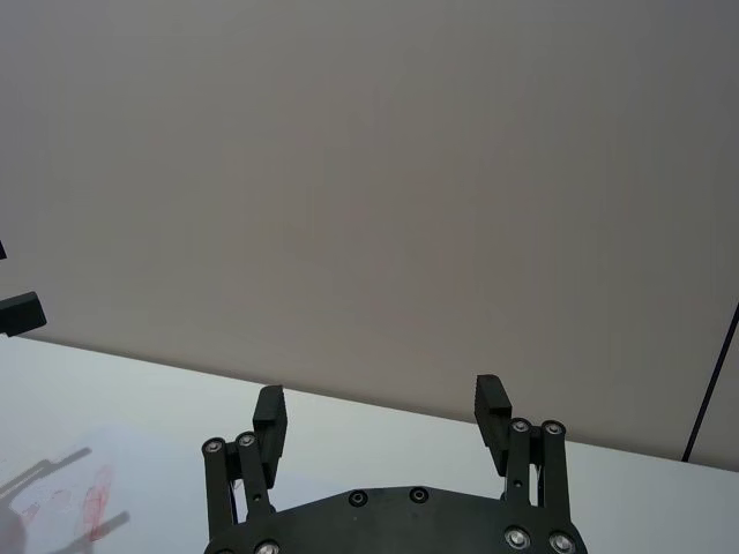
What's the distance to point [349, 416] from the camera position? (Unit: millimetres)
440mm
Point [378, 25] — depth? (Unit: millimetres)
318mm
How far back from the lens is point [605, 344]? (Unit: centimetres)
37.4cm
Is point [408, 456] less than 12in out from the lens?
no
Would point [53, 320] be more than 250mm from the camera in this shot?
yes
